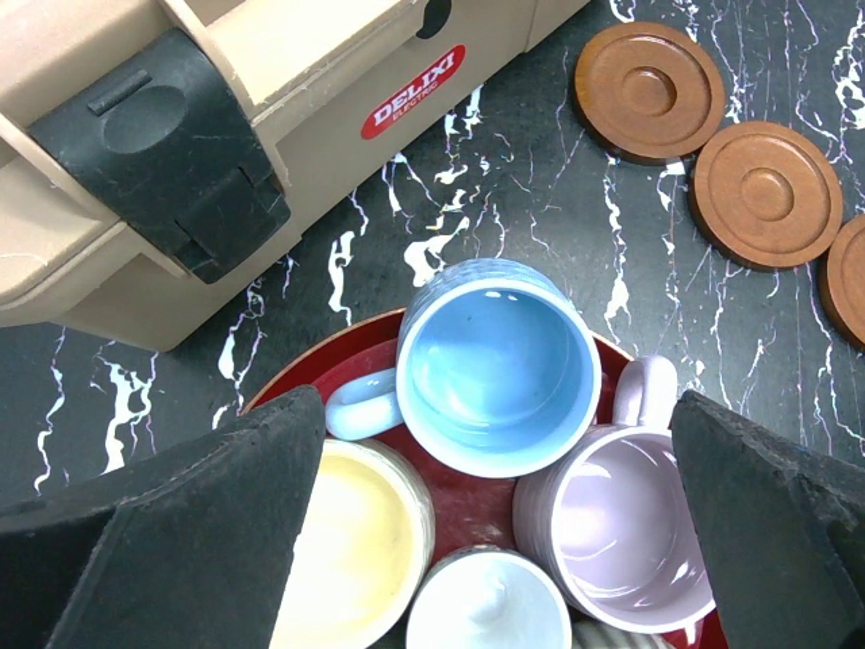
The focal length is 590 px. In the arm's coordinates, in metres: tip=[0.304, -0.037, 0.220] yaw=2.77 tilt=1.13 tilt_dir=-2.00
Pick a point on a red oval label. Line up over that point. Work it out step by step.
Red oval label: pixel (438, 73)
Going straight down, the gripper lands at: (463, 437)
Error right in the picture: about -0.017 m
Error up in the picture: about 0.201 m
Picture right, in the arm's axes = (cos(yaw), sin(yaw)) = (cos(2.77), sin(2.77)) = (-0.932, 0.363)
Picture up, in the arm's axes = (-sin(yaw), cos(yaw)) = (-0.363, -0.932)
Move = error right * picture right + error up * picture up = -0.017 * (-0.932, 0.363) + 0.201 * (-0.363, -0.932) = (-0.057, -0.194) m
Goal = tip + move = (0.304, -0.037) + (-0.057, -0.194) = (0.247, -0.231) m
Distance to move = sqrt((-0.057)^2 + (-0.194)^2) = 0.202 m
Lined up before moving (within 0.02 m)? 0.202 >= 0.02, so no
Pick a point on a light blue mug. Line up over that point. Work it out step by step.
Light blue mug: pixel (489, 388)
Going straight down, the gripper lands at: (463, 437)
Error right in the picture: about 0.017 m
Error up in the picture: about 0.030 m
Picture right, in the arm's axes = (cos(yaw), sin(yaw)) = (cos(2.77), sin(2.77)) = (-0.932, 0.363)
Picture up, in the arm's axes = (-sin(yaw), cos(yaw)) = (-0.363, -0.932)
Move = error right * picture right + error up * picture up = 0.017 * (-0.932, 0.363) + 0.030 * (-0.363, -0.932) = (-0.027, -0.022) m
Goal = tip + move = (0.304, -0.037) + (-0.027, -0.022) = (0.277, -0.059) m
Distance to move = sqrt((-0.027)^2 + (-0.022)^2) = 0.035 m
Lined up before moving (within 0.02 m)? 0.035 >= 0.02, so no
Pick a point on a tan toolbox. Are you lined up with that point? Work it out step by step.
Tan toolbox: pixel (116, 226)
Going straight down, the gripper lands at: (463, 437)
Error right in the picture: about -0.113 m
Error up in the picture: about 0.055 m
Picture right, in the arm's axes = (cos(yaw), sin(yaw)) = (cos(2.77), sin(2.77)) = (-0.932, 0.363)
Picture up, in the arm's axes = (-sin(yaw), cos(yaw)) = (-0.363, -0.932)
Move = error right * picture right + error up * picture up = -0.113 * (-0.932, 0.363) + 0.055 * (-0.363, -0.932) = (0.085, -0.092) m
Goal = tip + move = (0.304, -0.037) + (0.085, -0.092) = (0.389, -0.129) m
Distance to move = sqrt(0.085^2 + (-0.092)^2) = 0.125 m
Lined up (within 0.02 m)? 0.125 >= 0.02, so no
